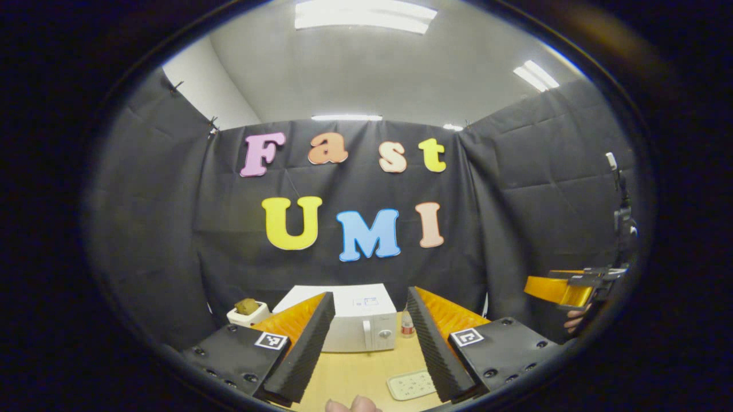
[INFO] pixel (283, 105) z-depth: 89.9 inches
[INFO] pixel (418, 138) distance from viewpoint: 51.2 inches
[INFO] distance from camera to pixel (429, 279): 43.5 inches
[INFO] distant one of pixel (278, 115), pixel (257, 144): pixel (278, 115)
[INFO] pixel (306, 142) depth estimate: 43.8 inches
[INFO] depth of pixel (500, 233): 37.9 inches
